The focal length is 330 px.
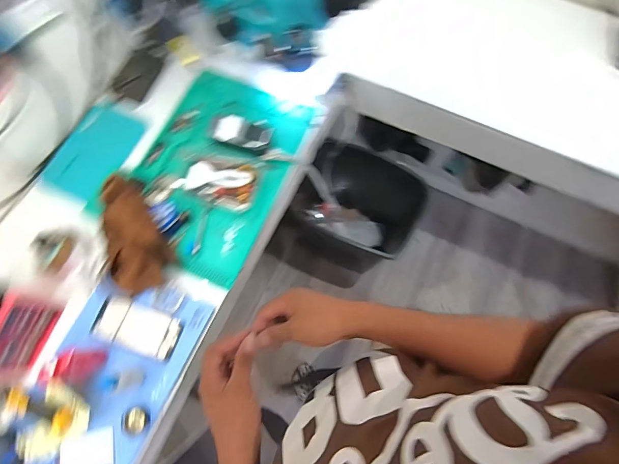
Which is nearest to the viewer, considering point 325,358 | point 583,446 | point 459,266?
point 583,446

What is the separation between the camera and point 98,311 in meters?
0.617

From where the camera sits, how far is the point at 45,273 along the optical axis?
60.3cm

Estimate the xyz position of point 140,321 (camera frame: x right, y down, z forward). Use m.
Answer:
(-0.307, 0.163, 0.607)

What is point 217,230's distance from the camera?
2.208 ft

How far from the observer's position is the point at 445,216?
60.42 inches

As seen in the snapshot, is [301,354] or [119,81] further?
[301,354]

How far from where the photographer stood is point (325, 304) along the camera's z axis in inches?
15.63

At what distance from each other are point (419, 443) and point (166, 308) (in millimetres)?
526

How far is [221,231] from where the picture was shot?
2.212 feet

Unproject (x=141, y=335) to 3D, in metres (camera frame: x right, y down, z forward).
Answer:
(-0.304, 0.187, 0.604)

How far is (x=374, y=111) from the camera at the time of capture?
83.7 centimetres

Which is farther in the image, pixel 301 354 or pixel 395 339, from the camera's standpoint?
pixel 301 354

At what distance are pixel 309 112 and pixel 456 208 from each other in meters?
1.018

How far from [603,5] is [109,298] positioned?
128.3cm

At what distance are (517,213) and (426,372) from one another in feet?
4.258

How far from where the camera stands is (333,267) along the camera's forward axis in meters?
1.438

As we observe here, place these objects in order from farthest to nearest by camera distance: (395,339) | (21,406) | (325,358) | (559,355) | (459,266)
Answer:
(459,266), (325,358), (21,406), (395,339), (559,355)

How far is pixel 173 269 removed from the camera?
25.01 inches

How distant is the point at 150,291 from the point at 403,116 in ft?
2.275

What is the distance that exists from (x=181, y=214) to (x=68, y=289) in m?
0.253

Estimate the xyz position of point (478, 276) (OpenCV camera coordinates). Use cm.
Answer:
(71.4, 18.6, 140.6)

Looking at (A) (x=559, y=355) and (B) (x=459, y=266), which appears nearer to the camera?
(A) (x=559, y=355)
